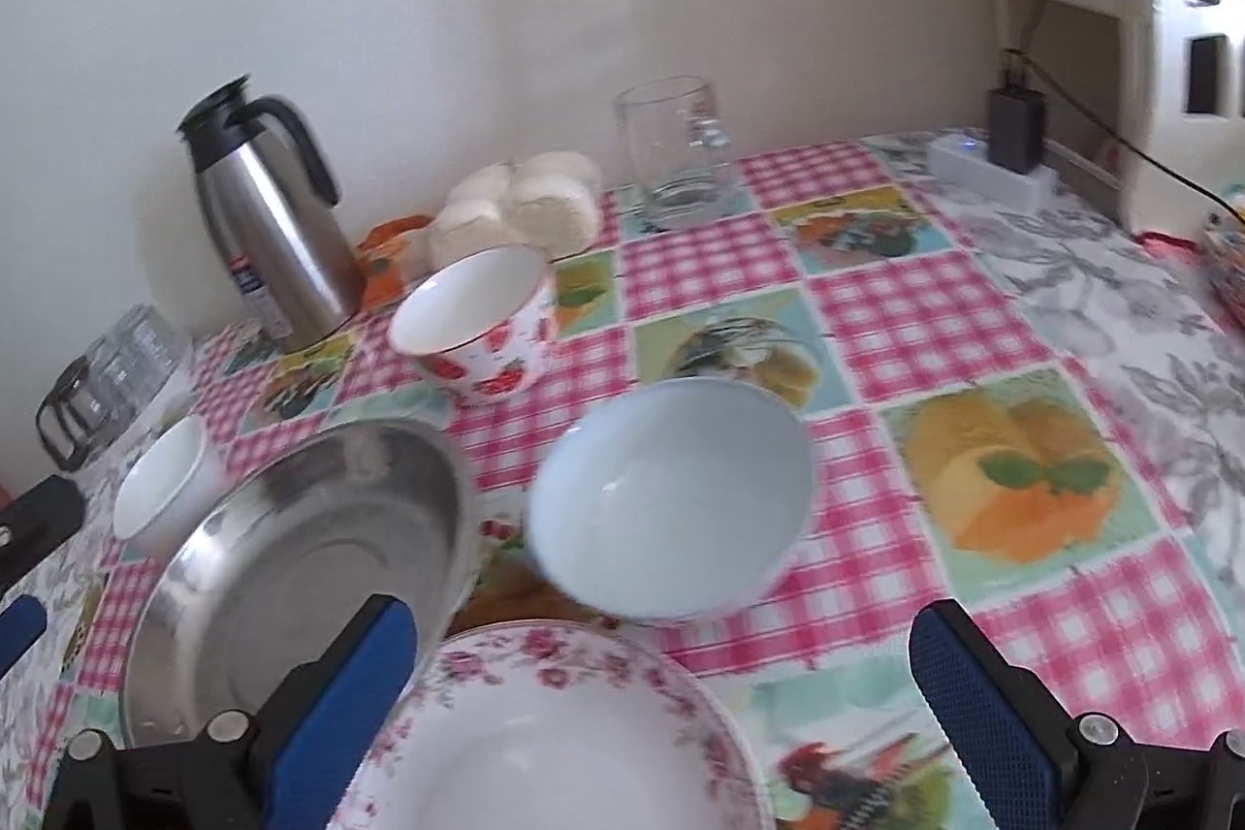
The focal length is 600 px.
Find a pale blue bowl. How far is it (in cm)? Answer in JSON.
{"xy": [677, 498], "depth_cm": 25.7}
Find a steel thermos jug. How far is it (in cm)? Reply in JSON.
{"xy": [279, 217], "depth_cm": 45.2}
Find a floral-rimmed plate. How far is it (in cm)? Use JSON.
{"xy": [551, 809], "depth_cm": 19.1}
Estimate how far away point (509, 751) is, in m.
0.210
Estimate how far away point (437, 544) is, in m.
0.265
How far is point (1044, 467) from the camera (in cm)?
24.4
